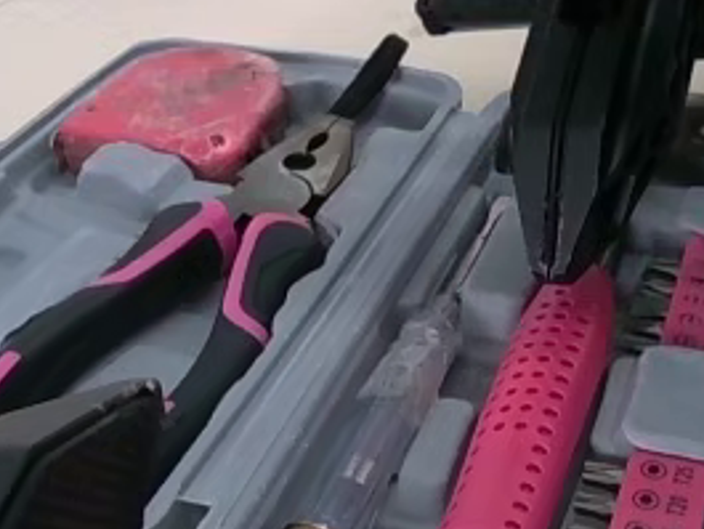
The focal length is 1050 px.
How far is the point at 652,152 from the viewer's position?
214 millimetres

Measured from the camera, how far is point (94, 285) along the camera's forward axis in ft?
0.837

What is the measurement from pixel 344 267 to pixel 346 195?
0.111 feet

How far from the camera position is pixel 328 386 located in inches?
8.45

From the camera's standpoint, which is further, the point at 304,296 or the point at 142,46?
the point at 142,46

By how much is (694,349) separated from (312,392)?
8.3 centimetres

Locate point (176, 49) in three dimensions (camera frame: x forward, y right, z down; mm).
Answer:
(351, -57, -70)

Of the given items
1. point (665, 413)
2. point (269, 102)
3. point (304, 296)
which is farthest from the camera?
point (269, 102)

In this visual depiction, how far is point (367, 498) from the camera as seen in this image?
0.643 ft

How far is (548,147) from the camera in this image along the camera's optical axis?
0.692ft

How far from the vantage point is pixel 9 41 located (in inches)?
17.03

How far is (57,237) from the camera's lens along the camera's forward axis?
0.282 m

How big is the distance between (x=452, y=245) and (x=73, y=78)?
201 mm

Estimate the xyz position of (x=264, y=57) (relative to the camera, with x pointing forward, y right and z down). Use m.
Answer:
(0.355, -0.029, -0.069)

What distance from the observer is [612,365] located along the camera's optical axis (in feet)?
0.721

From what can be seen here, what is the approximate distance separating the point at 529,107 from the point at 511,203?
5.7 cm

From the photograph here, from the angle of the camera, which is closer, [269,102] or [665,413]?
[665,413]

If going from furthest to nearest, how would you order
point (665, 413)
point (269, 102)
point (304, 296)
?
point (269, 102)
point (304, 296)
point (665, 413)

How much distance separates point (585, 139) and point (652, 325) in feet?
0.165

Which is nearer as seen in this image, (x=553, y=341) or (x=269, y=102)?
(x=553, y=341)

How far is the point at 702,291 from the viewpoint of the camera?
233mm

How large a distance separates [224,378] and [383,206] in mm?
68

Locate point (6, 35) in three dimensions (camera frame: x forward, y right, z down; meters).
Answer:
(0.438, -0.140, -0.092)
